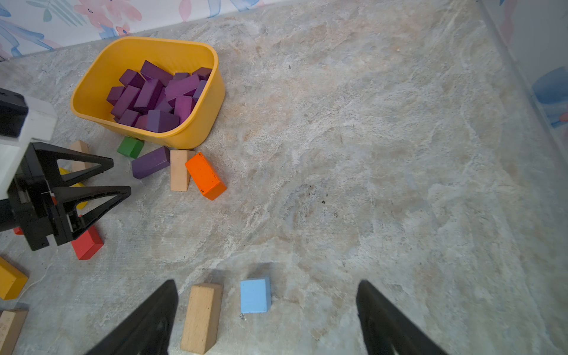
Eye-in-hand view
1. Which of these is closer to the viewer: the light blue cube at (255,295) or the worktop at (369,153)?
light blue cube
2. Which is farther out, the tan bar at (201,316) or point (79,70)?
point (79,70)
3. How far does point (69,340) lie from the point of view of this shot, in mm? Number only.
286
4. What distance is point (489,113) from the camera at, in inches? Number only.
11.7
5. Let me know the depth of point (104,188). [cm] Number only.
27.7
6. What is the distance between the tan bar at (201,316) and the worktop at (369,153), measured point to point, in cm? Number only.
30.9
